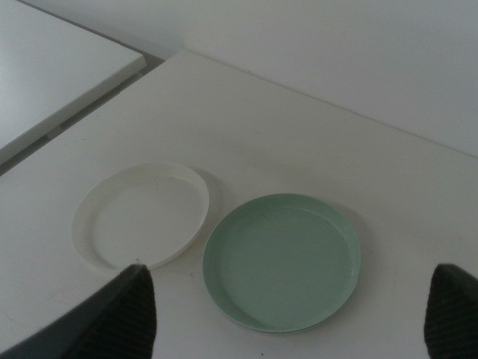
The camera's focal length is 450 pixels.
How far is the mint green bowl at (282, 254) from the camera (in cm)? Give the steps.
Actual size ≈ 18.5 cm
Edge pixels: (203, 263), (360, 263)
Size in the image = 360 - 203 = 157 px
Distance from the camera = focal length × actual size / size in the image = 450 × 18.5 / 157 = 53.0 cm
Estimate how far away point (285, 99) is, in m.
0.777
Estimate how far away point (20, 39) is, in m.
1.007
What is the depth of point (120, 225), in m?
0.616
